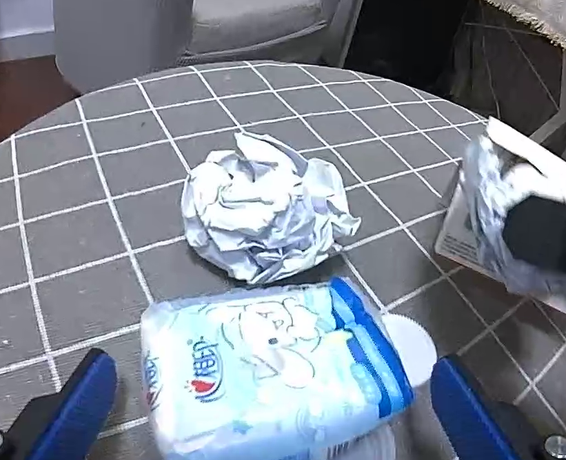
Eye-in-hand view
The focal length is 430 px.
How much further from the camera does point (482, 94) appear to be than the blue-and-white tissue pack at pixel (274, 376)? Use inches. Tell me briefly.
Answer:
Looks like 51.0 in.
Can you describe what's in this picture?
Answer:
A blue-and-white soft packet and a crumpled ball of paper sit on a round grey table with a white grid pattern, with gripper fingers at the bottom corners and another object at the right edge.
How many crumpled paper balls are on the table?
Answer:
There is one crumpled paper ball.
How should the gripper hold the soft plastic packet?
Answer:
Gently, by its sides, without squashing it.
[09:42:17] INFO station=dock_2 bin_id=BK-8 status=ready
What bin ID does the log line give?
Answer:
The bin ID is BK-8.
